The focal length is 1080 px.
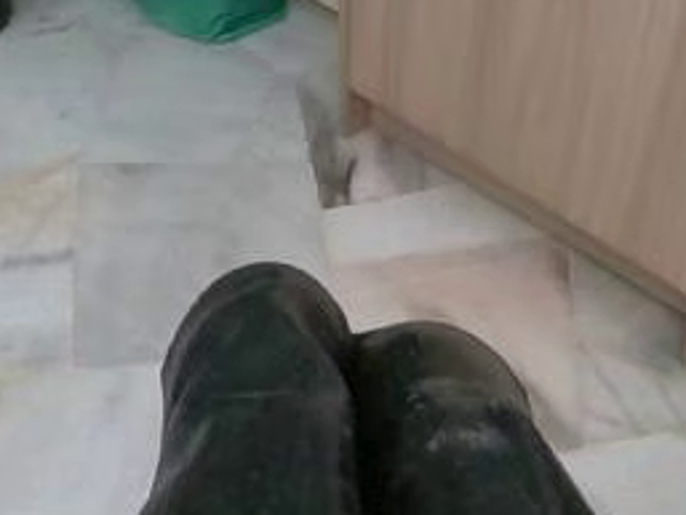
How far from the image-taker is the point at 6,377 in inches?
48.06

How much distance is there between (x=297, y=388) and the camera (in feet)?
0.243

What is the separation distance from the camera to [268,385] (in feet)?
0.240

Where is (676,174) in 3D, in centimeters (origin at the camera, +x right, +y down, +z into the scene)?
(33.3, -8.2, 112.4)

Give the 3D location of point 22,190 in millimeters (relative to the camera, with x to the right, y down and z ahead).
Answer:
(-444, -91, 1457)

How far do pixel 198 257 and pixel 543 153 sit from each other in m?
0.440

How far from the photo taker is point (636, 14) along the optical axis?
1062mm

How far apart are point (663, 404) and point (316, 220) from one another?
1.595 feet

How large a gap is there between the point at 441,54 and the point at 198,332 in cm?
124.1

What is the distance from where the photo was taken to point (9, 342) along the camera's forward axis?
1258 millimetres

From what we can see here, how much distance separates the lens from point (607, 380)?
4.031 feet

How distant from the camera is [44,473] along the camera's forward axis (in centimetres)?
112.7

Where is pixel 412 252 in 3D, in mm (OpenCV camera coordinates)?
(83, -5, 1371)

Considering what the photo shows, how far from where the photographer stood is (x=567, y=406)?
3.936 ft

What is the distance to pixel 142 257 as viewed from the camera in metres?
1.362

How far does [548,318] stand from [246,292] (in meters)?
1.230

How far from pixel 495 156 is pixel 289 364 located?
126.1cm
